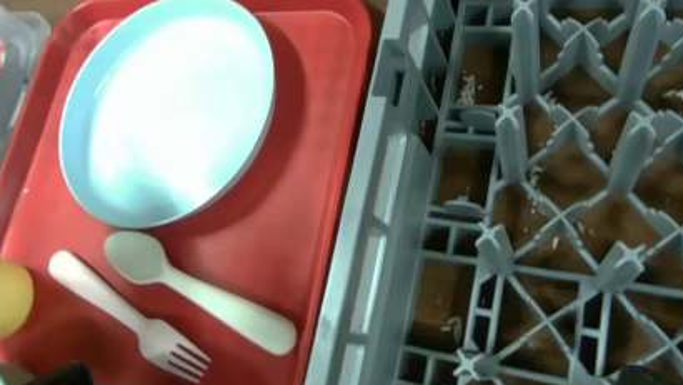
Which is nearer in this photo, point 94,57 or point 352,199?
point 352,199

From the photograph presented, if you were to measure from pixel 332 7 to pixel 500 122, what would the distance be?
20.3 centimetres

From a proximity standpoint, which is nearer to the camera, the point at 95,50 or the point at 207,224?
the point at 207,224

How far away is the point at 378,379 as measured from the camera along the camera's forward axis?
26.8cm

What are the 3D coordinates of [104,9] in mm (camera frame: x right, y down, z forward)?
(-204, -157, 466)

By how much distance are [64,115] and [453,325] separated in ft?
1.10

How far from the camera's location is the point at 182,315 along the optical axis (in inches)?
14.18

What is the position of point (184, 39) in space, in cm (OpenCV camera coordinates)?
(-12.4, -12.1, 42.9)

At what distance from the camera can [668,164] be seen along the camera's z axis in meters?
0.28

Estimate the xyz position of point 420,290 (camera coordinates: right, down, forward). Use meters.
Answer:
(0.045, 0.056, 0.309)

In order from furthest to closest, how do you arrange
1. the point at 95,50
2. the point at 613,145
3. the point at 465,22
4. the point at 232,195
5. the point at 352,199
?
the point at 95,50
the point at 232,195
the point at 465,22
the point at 613,145
the point at 352,199

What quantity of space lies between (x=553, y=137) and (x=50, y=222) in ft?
1.22

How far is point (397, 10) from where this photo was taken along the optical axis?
0.26 meters

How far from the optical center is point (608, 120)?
299 mm

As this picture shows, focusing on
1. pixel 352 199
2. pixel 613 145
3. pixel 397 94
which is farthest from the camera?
pixel 613 145

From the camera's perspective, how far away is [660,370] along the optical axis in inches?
9.93

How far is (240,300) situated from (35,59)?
31.0cm

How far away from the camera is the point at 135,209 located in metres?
0.40

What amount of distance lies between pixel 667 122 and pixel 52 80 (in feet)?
1.52

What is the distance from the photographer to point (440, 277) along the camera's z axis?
307 mm

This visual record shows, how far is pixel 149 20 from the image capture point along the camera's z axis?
1.423 feet

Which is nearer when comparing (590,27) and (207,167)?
(590,27)

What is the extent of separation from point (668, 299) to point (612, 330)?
0.03m
